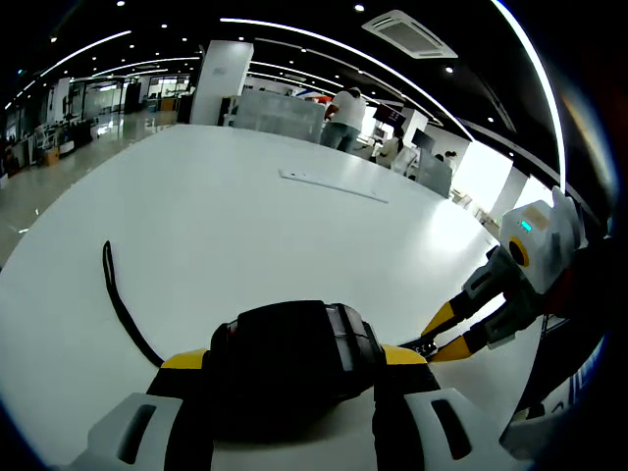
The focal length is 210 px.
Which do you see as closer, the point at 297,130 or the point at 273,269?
the point at 273,269

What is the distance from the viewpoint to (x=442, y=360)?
15.2 centimetres

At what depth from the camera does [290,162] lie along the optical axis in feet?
1.656

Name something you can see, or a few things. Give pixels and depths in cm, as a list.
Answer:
- case (293, 363): 6.8 cm

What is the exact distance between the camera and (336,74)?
430.9cm

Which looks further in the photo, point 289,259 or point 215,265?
point 289,259

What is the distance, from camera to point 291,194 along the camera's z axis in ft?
1.150

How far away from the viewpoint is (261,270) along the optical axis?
20.1 centimetres

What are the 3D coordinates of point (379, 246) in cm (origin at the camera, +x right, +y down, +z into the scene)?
(11.7, -0.4, 30.3)

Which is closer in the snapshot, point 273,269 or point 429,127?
point 273,269

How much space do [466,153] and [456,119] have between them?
39.27 inches

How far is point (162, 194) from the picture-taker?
0.248 meters

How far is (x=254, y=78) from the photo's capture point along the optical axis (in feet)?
14.773

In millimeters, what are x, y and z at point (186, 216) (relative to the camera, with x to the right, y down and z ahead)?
(-144, -41, 229)

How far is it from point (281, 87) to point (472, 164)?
5.850m

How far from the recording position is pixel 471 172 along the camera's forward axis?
3.853 m

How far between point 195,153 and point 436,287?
0.549 m

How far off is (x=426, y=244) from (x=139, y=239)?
0.472 metres
